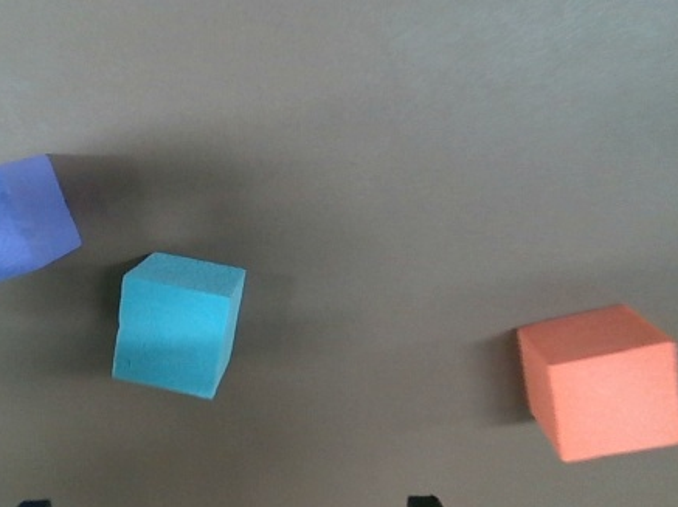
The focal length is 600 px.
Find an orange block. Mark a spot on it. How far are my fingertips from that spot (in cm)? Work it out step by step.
Where the fingertips would meet: at (232, 506), depth: about 16.4 cm
Orange block: at (599, 382), depth: about 30.9 cm
Forward = object depth - fingertip depth = 30.9 - 16.4 = 14.5 cm
Right of the fingertips: about 18.0 cm
Down from the fingertips: about -1.1 cm
Distance = sqrt(forward^2 + right^2 + down^2) = sqrt(14.5^2 + 18.0^2 + (-1.1)^2) = 23.1 cm
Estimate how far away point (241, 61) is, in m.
0.335
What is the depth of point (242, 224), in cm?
36.2
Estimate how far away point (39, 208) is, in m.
0.341
